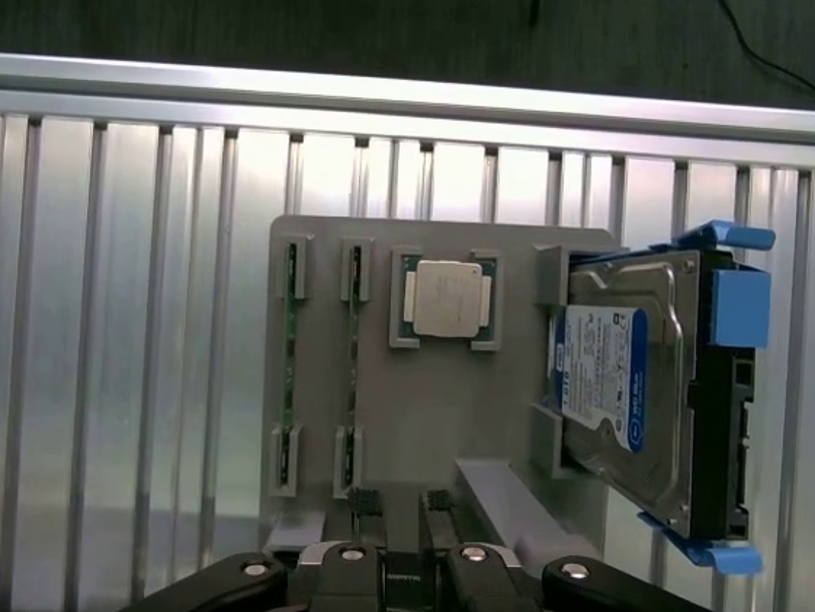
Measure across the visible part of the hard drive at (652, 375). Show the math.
Actual span ≈ 10.1 cm
Edge pixels: (647, 511), (658, 251)
Span in the image = sqrt((658 - 647)^2 + (511 - 251)^2) = 260 px
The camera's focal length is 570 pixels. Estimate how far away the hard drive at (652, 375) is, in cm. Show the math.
Distance from the camera = focal length * actual span / span in the image = 570 * 10.1 / 260 = 22.1 cm
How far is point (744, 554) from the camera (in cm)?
18.7
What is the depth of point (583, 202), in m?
0.354
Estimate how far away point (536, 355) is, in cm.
34.3
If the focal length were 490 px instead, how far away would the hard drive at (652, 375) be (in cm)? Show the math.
Distance from the camera = focal length * actual span / span in the image = 490 * 10.1 / 260 = 19.0 cm
